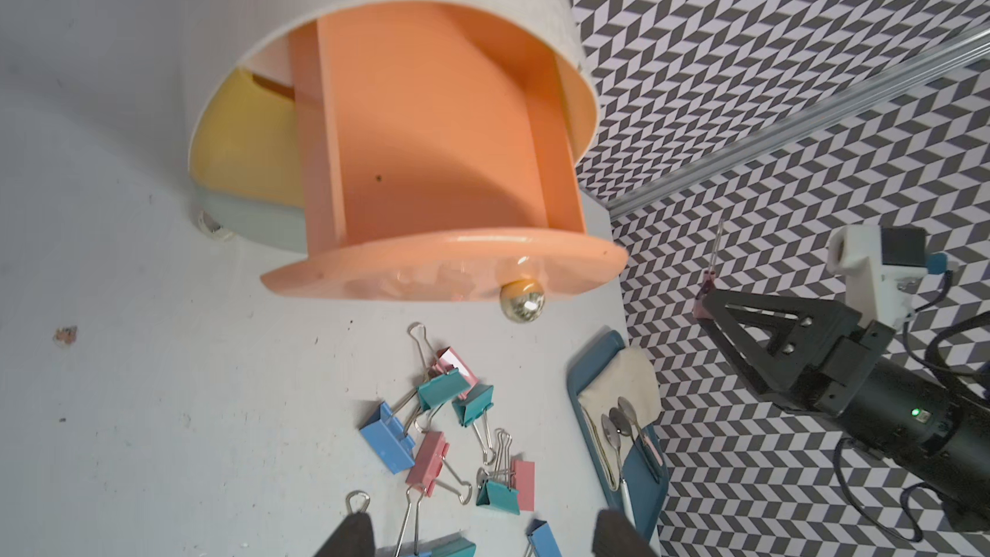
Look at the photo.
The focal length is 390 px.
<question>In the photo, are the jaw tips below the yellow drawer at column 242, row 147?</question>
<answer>Yes.</answer>
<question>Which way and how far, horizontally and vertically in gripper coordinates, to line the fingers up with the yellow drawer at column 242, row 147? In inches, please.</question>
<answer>Go 4.2 in left and 2.5 in up.</answer>
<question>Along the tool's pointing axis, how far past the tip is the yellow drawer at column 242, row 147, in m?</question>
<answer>Approx. 0.136 m.</answer>
